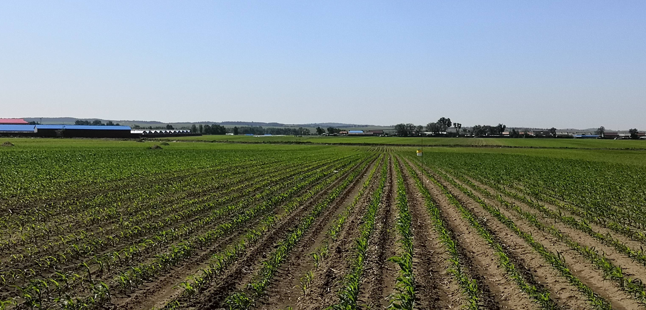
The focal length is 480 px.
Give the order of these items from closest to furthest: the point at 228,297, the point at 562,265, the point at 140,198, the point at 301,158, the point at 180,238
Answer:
the point at 228,297 < the point at 562,265 < the point at 180,238 < the point at 140,198 < the point at 301,158

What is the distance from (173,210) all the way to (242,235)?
4.53 m

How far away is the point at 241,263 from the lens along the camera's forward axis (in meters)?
10.1

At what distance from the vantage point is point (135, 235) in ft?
40.5

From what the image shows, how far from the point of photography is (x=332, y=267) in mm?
10157

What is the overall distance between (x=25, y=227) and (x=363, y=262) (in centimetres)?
928

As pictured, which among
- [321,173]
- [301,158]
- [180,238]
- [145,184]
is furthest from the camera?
[301,158]

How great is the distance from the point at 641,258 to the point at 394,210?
27.3 ft

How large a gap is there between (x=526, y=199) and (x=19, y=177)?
2488 centimetres

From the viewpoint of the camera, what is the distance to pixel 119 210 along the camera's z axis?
16.0m

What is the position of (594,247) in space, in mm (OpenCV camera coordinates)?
(6743, 2315, 12322)

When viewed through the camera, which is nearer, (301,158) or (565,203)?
(565,203)

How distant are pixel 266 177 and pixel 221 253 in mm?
18788

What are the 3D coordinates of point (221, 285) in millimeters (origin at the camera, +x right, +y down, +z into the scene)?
(-1837, 2352, 8547)

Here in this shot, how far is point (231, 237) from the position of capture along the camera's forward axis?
12.7m

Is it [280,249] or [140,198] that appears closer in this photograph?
[280,249]

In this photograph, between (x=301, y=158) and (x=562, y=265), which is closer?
(x=562, y=265)

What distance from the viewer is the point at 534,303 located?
8.01 m

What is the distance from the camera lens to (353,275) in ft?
30.5

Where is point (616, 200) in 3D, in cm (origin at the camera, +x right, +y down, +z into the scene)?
(1245, 194, 2110)

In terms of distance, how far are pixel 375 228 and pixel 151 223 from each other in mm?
6657

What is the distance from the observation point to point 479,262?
10912 mm

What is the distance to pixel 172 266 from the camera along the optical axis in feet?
31.7
